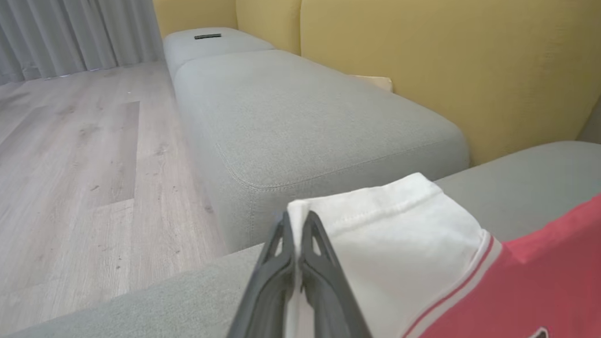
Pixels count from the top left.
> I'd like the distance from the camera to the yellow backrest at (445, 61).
I'd say 729 mm.
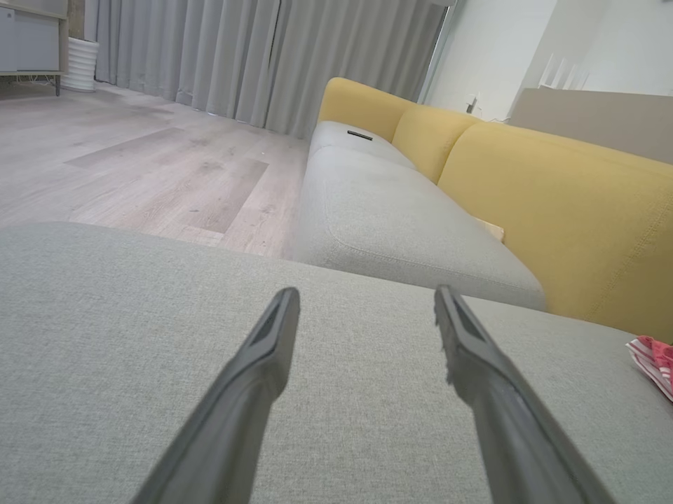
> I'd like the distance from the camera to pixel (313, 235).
I'd say 762 mm.
